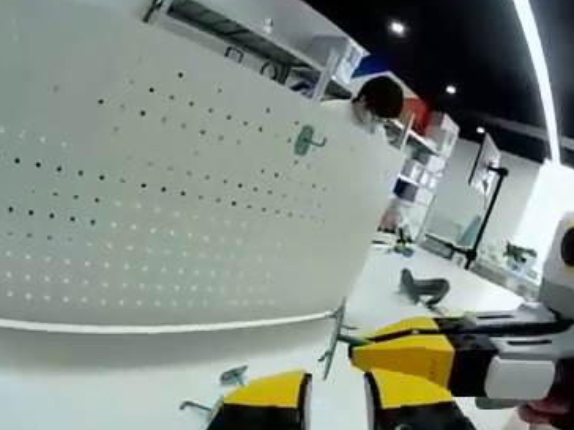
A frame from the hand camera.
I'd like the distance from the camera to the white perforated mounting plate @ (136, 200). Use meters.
Approx. 0.359 meters
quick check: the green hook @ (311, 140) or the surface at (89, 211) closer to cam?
The surface at (89, 211)
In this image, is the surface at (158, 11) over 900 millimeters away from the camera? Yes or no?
Yes
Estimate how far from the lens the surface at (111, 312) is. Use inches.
Approx. 15.1 inches
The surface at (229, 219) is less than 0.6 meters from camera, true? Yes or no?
Yes
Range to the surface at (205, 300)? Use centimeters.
Approx. 47.2 centimeters
